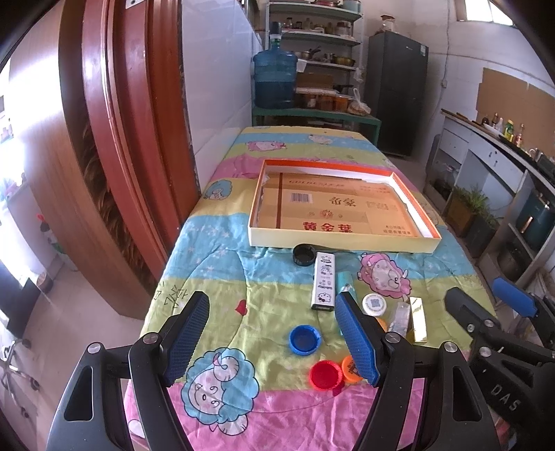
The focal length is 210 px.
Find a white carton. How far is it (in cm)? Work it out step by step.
Position in the image: (324, 266)
Edges: (314, 280), (335, 282)
Size in pixels = sqrt((335 - 314)^2 + (282 - 280)^2) = 21 px
True size ≈ 2.5 cm
Distance from the camera = focal length * true size / size in pixels = 210 * 2.5 / 21 = 25.0 cm
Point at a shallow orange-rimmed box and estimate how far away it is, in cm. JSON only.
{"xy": [266, 237], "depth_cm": 27.3}
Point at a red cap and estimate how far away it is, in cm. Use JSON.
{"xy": [326, 375], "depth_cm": 16.0}
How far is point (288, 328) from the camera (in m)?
0.20
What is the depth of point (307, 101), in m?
1.10
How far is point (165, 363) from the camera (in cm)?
6.0
